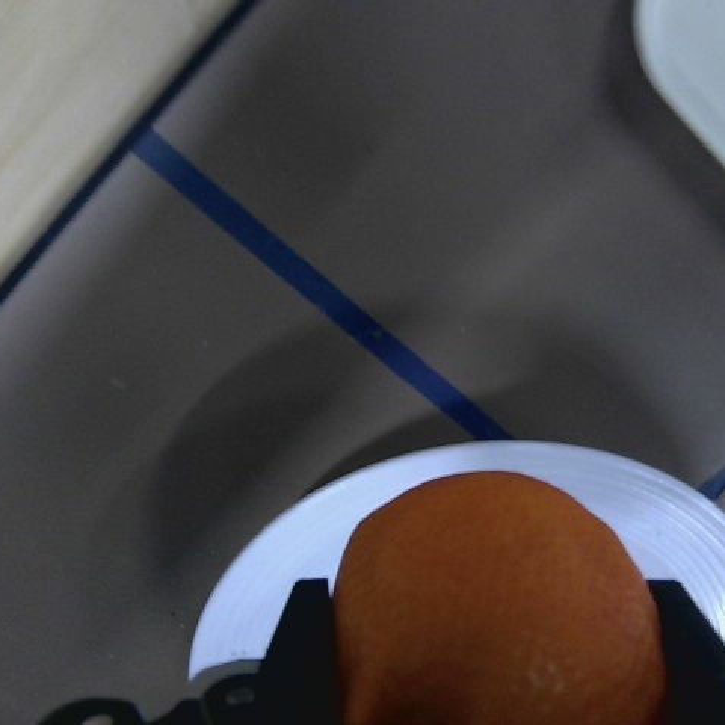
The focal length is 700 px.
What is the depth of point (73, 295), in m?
0.231
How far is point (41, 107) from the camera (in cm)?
20.1
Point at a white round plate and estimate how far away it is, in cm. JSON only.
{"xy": [681, 539], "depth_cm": 24.3}
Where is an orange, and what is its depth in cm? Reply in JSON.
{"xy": [493, 604], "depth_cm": 11.9}
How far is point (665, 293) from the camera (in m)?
0.241
